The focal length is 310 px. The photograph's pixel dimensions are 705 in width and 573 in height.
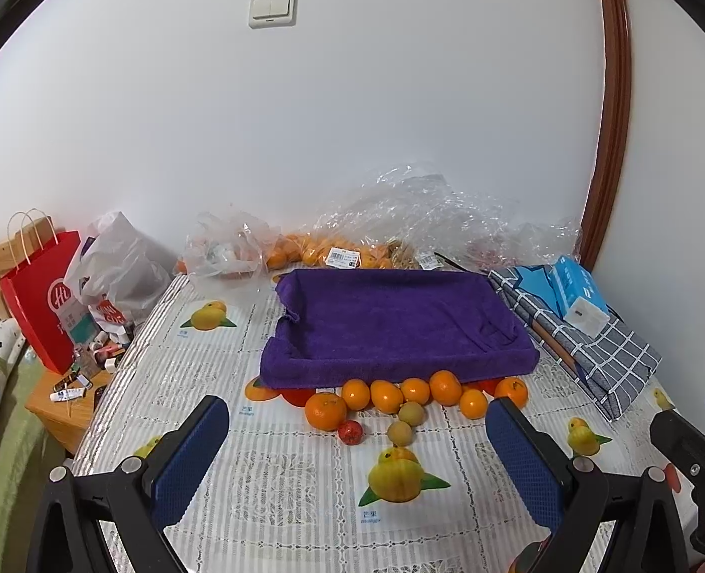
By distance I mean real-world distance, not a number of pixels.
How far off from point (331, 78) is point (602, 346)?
2.266 feet

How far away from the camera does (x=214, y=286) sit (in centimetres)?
49.7

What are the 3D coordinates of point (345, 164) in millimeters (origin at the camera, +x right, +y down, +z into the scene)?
(-15, -243, 580)

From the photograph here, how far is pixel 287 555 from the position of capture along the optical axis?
0.569ft

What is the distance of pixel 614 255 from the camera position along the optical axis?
1.880 ft

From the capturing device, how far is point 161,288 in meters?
0.58

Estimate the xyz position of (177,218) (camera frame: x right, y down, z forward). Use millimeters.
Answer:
(-394, -160, 604)

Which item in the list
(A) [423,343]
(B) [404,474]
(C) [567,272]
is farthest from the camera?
(C) [567,272]

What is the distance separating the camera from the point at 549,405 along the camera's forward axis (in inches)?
12.38

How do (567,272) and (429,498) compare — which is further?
(567,272)

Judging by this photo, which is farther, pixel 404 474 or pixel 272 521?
pixel 404 474

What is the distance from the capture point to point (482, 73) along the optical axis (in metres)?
0.48

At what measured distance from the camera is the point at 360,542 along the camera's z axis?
7.41 inches

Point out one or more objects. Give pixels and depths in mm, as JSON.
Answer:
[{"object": "oranges", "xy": [389, 396], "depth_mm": 304}]

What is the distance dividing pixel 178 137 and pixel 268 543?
691mm

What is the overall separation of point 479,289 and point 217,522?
0.50 metres

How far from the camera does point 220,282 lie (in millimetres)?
507

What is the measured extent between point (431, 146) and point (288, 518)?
0.64 m
